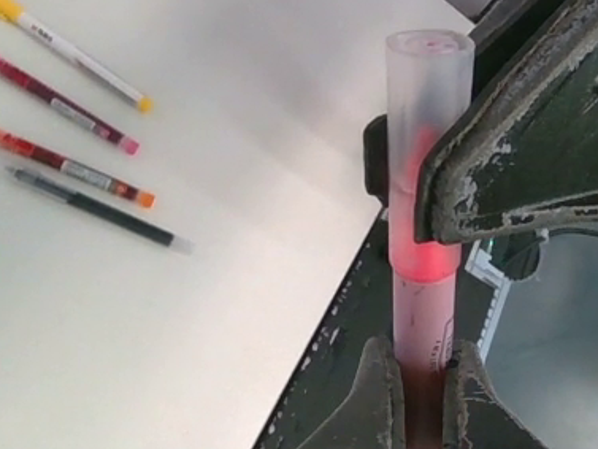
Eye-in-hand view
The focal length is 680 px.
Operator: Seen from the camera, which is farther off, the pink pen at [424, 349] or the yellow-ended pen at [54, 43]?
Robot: The yellow-ended pen
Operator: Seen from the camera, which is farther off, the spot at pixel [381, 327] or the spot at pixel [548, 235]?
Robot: The spot at pixel [548, 235]
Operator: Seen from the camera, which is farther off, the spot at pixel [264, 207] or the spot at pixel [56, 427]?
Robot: The spot at pixel [264, 207]
